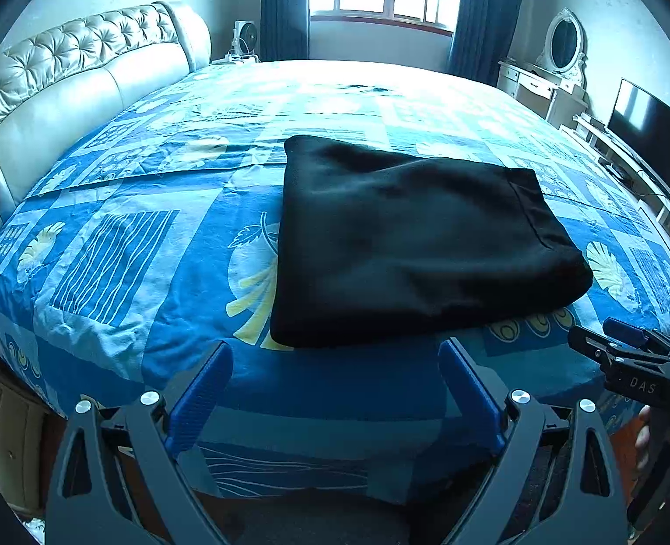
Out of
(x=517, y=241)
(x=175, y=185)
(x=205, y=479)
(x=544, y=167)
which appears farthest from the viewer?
(x=544, y=167)

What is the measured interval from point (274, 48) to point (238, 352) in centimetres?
306.3

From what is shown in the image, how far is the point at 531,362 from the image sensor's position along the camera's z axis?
16.8 centimetres

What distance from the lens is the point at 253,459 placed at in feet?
0.43

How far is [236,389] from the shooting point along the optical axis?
0.516ft

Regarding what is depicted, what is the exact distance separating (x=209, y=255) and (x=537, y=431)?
256 mm

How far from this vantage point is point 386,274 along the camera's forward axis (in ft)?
0.57

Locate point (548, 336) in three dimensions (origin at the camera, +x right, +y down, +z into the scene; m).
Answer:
(0.192, 0.059, 0.181)

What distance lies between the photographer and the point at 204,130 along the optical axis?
0.45 metres

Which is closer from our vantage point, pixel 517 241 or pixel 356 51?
pixel 517 241

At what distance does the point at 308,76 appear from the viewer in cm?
80.2

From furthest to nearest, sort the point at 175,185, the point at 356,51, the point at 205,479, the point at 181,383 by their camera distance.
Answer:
1. the point at 356,51
2. the point at 175,185
3. the point at 205,479
4. the point at 181,383

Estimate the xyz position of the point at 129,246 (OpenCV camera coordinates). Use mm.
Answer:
(-230, -28, 236)

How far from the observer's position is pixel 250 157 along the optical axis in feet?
1.17

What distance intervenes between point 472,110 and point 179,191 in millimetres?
812

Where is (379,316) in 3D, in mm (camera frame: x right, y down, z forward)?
(27, 27, 160)

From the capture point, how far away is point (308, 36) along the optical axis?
1975 millimetres

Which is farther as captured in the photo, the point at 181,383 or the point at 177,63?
the point at 177,63

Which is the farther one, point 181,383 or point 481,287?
point 481,287

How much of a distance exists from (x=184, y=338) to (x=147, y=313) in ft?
0.16

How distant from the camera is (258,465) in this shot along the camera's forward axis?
13.0 cm

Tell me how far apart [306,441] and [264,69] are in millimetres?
1377

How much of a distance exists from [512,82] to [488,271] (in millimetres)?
3049
